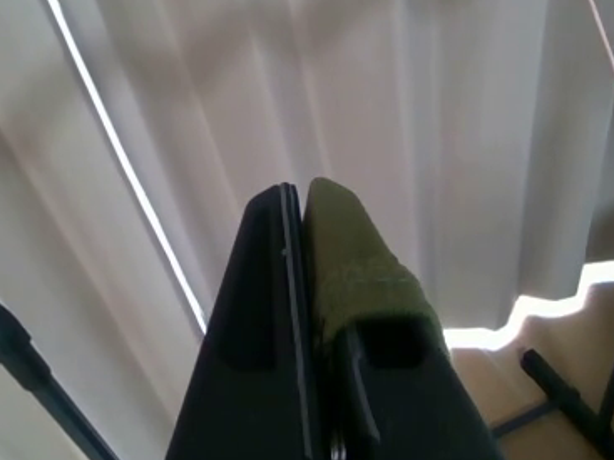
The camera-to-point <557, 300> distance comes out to 1258mm.
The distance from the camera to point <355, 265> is 99mm.
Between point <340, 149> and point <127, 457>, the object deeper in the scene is point <127, 457>.
